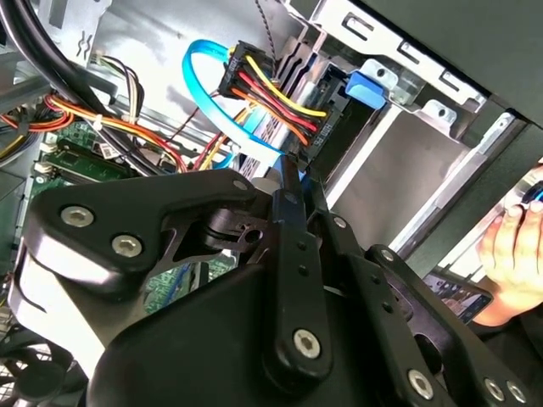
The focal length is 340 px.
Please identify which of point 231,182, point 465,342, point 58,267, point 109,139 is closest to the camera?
point 58,267

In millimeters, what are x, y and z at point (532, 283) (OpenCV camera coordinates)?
(293, 92, 371)

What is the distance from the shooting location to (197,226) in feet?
0.353

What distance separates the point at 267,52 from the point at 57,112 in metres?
0.174

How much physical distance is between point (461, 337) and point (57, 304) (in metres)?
0.101

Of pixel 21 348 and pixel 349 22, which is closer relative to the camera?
pixel 349 22

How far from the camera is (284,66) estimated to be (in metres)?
0.231

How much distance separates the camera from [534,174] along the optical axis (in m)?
0.352

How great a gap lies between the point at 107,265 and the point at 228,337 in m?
0.027

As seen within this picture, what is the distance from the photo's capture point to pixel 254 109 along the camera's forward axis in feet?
0.751

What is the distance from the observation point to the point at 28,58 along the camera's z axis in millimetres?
163

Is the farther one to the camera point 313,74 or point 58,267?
point 313,74

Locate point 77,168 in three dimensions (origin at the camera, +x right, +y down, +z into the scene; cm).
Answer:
(-15.9, -2.8, 27.5)

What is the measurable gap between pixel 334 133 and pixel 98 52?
18.9cm

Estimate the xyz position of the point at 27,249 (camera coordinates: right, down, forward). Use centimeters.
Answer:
(-5.0, 1.0, 6.9)

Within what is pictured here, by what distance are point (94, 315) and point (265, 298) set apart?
0.116 feet

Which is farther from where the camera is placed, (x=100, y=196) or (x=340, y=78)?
(x=340, y=78)

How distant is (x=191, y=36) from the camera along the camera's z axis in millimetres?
269

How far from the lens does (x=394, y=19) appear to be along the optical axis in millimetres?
117

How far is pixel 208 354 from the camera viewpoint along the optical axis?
6.2 centimetres

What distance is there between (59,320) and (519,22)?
0.170 meters

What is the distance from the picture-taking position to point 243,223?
11.1 cm

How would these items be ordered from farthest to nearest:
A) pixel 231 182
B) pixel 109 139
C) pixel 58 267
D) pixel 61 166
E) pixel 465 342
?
pixel 61 166, pixel 109 139, pixel 231 182, pixel 465 342, pixel 58 267
